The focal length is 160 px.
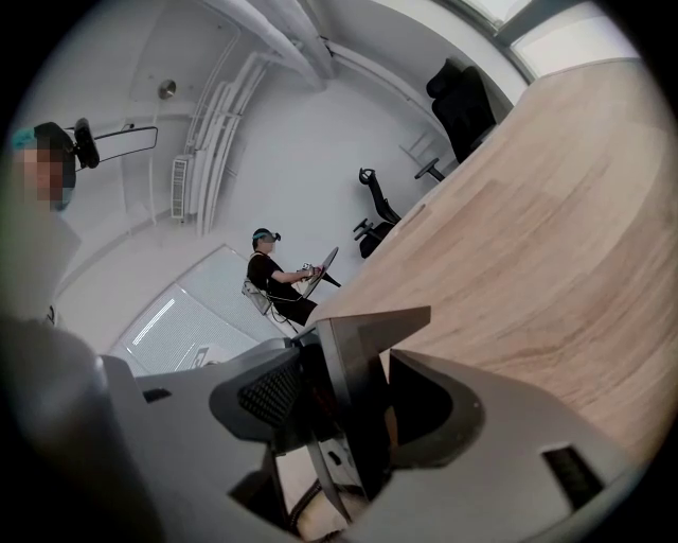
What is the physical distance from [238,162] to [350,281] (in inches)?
104.82

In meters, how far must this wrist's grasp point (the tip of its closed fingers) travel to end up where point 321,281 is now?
2.65

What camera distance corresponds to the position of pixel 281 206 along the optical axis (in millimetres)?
2171

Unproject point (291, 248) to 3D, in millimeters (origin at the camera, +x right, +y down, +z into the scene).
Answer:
(-797, -370, 2498)

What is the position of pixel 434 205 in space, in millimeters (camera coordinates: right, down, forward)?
(237, -169, 358)

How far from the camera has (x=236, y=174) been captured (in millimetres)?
2011

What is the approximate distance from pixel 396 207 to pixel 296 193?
4.477ft

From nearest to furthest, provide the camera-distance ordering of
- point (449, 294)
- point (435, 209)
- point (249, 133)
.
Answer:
point (449, 294) → point (435, 209) → point (249, 133)

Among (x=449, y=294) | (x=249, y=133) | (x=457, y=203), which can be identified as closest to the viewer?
(x=449, y=294)

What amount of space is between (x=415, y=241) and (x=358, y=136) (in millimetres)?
1934

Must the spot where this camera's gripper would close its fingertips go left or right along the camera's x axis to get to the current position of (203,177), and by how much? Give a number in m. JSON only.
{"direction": "left", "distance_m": 1.846}

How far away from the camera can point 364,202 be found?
196.2 cm

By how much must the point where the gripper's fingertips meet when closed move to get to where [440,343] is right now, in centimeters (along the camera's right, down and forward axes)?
(11.9, 2.8, 5.1)

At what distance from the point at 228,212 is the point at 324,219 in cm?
176.9

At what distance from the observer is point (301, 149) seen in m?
1.73

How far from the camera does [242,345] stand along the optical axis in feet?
5.94

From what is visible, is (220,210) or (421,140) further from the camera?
(220,210)

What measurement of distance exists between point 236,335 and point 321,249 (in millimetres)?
1714

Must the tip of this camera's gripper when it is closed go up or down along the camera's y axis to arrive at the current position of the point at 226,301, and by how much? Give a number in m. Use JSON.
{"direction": "down", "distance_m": 0.379}

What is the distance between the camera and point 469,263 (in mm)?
180

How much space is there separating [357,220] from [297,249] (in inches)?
41.56

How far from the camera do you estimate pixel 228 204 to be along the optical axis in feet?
7.50

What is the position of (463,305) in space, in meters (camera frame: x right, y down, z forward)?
(0.141, 0.040, 0.158)

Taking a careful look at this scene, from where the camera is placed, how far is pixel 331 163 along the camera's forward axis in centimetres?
178.2

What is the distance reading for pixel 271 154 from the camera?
1807 millimetres

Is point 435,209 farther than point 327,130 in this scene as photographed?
No
